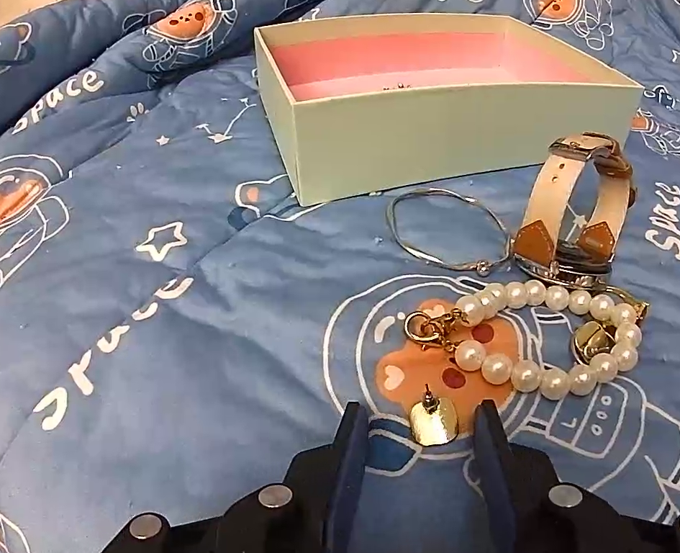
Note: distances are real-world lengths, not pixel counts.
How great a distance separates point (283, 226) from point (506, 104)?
0.114 metres

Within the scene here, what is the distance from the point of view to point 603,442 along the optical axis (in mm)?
104

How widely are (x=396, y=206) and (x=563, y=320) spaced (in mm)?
87

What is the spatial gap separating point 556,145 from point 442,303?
0.075 m

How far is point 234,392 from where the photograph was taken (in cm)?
12.3

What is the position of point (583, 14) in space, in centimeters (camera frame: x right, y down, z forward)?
(21.8, -26.0, 32.2)

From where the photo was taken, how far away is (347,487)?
0.086 meters

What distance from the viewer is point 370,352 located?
13.3 cm

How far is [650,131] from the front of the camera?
0.838ft

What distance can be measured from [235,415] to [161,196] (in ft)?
0.406

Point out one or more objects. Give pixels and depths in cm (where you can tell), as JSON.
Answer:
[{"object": "thin silver bangle", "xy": [447, 233]}, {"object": "strapped watch", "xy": [576, 219]}, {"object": "pearl bracelet", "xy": [540, 341]}, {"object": "rumpled blue space-print quilt", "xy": [137, 320], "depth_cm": 14.3}, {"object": "gold earring", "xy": [434, 425], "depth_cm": 11.4}, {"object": "mint box", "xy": [461, 140], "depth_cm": 19.0}]

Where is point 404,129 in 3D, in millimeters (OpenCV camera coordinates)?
(25, -62, 179)

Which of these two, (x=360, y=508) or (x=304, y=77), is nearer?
(x=360, y=508)

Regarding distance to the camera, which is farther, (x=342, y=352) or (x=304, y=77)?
(x=304, y=77)

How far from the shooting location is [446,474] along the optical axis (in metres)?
0.103

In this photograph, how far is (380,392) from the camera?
0.123 metres

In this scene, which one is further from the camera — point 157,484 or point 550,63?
point 550,63

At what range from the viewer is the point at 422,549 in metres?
0.089
